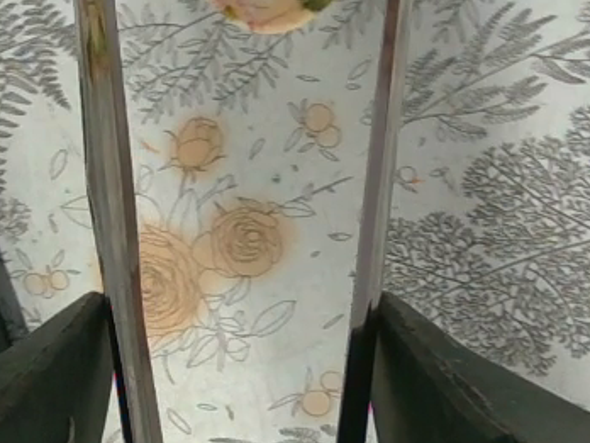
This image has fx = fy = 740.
[request] I want to know how far the spot at (461, 17) is from the camera. I need it in cm.
[reply] ~24.6 cm
[request] How much depth separates the spot at (75, 442) from the spot at (290, 160) (cm)?
[reply] ~14.8 cm
[request] How far is the spot at (131, 5) from the spot at (531, 289) (cm)?
[reply] ~17.2 cm
